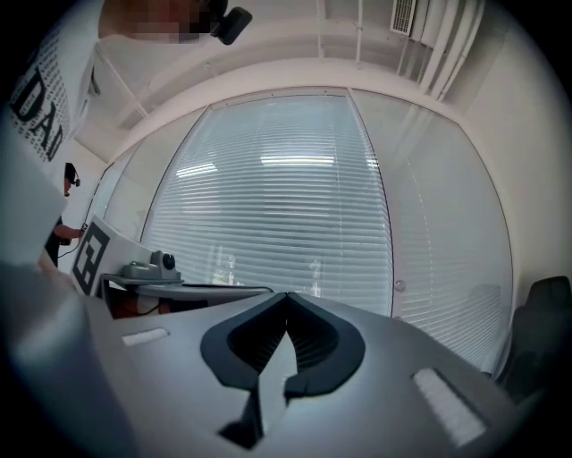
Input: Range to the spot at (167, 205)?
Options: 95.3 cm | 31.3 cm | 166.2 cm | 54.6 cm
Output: 54.6 cm
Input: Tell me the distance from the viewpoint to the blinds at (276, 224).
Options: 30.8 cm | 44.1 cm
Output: 44.1 cm
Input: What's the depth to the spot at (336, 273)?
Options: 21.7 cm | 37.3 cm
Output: 37.3 cm
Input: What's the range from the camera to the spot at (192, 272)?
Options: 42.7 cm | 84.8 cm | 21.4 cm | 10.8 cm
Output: 42.7 cm
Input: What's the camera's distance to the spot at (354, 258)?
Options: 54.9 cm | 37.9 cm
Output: 37.9 cm
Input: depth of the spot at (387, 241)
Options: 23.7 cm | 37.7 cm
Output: 37.7 cm
